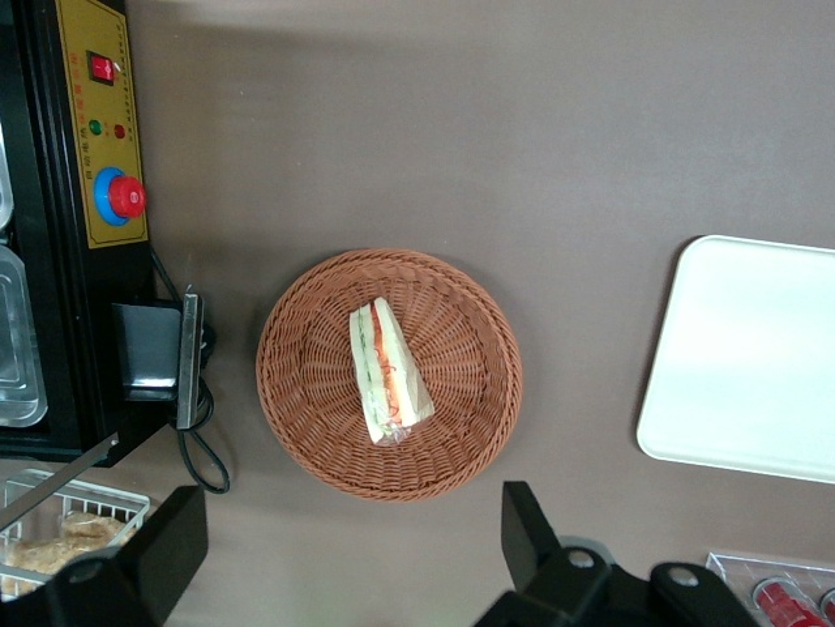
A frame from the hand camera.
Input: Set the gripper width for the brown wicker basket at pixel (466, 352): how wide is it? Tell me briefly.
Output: Probably around 28.8 centimetres.
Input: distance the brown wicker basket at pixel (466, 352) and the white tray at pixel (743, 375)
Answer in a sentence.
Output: It's about 31.6 centimetres.
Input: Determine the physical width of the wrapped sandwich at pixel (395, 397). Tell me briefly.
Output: Somewhere near 6.1 centimetres.
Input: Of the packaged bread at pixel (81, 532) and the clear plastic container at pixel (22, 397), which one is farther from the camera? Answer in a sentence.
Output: It's the packaged bread.
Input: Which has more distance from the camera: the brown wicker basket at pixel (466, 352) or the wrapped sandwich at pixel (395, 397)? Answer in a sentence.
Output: The brown wicker basket is further.
